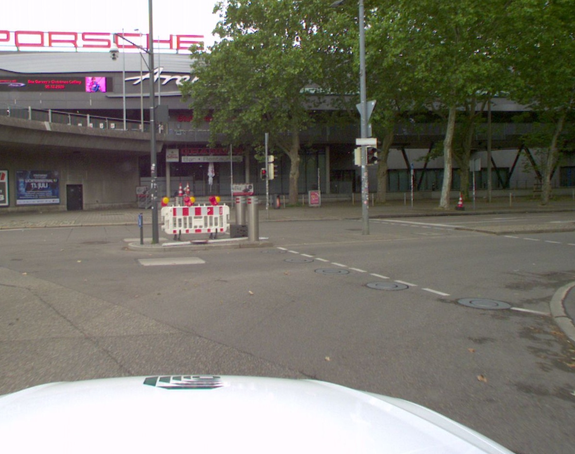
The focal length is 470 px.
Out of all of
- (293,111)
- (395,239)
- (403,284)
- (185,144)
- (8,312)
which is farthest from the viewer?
(185,144)

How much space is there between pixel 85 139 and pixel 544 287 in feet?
99.6

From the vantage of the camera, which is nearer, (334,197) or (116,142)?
(116,142)

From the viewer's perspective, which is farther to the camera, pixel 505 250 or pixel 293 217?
pixel 293 217

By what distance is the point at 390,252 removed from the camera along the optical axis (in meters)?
12.8

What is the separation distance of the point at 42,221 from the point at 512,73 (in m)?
26.3

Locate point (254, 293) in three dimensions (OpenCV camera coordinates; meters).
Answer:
(-0.58, 1.03, 7.58)

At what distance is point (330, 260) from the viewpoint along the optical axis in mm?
11292

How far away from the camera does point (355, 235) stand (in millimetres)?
16083

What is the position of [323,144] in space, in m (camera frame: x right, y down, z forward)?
(2.91, -7.73, 46.04)

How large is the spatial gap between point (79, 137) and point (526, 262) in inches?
1138

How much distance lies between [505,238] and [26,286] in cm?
1415

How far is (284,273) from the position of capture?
952 centimetres

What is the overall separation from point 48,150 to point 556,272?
3320 centimetres

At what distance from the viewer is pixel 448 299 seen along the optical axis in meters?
7.78

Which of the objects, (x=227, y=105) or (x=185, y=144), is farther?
(x=185, y=144)

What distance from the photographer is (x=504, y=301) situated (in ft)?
25.5

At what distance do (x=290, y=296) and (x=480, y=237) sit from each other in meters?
10.7

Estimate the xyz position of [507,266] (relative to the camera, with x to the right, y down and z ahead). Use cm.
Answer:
(430, 76, 1113)

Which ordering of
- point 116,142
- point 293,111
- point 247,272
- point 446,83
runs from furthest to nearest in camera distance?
point 116,142 → point 293,111 → point 446,83 → point 247,272

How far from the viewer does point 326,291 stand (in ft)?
26.2

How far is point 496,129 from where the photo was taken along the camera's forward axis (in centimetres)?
4445

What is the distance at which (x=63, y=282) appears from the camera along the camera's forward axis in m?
7.74
